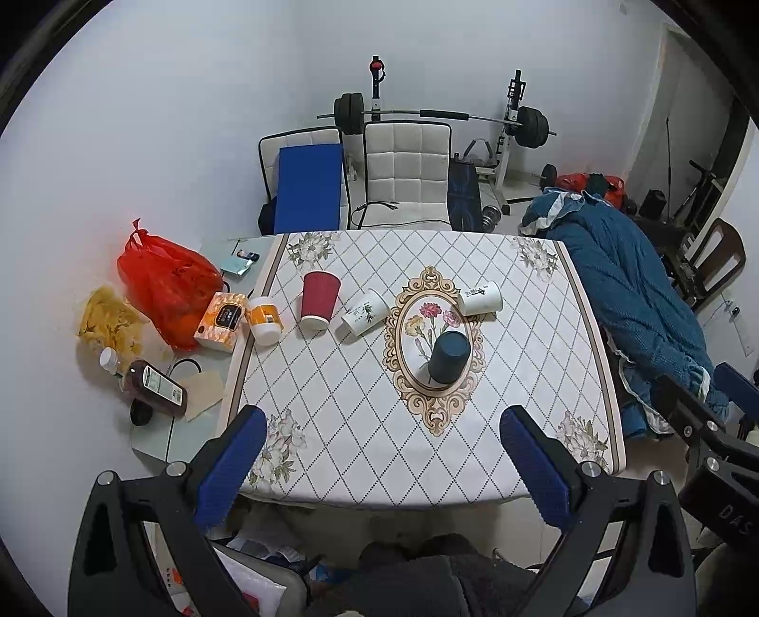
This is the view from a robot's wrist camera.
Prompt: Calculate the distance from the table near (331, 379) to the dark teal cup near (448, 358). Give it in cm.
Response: I'd say 23.8 cm.

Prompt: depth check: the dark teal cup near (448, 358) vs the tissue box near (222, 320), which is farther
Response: The tissue box is the farther one.

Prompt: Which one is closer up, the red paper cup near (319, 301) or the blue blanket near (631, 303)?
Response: Looks like the red paper cup.

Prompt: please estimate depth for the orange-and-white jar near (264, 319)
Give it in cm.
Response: Maybe 58.6 cm.

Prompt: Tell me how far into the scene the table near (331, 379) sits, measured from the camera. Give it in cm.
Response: Looks like 57.5 cm.

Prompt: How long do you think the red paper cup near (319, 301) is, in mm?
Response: Somewhere around 141 mm.

